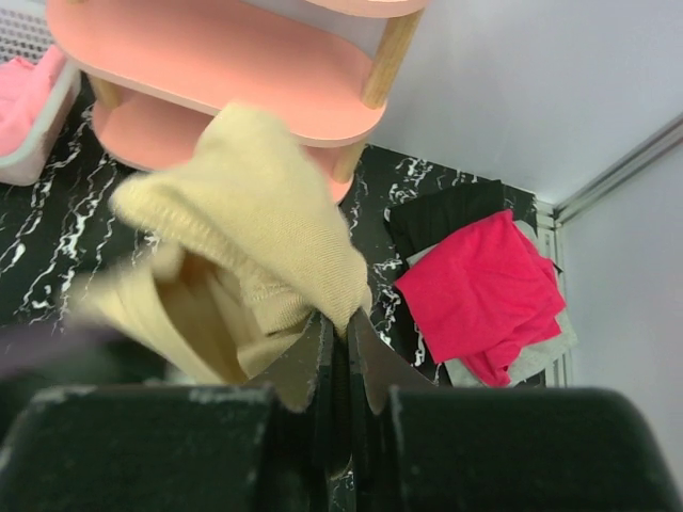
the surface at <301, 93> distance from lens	49 cm
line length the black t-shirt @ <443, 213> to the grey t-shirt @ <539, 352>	25 cm
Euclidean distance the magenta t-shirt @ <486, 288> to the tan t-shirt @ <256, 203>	50 cm
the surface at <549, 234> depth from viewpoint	78 cm
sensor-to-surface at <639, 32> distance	50 cm
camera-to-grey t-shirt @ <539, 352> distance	61 cm
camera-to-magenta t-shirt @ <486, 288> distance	58 cm
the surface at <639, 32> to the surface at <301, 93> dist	41 cm
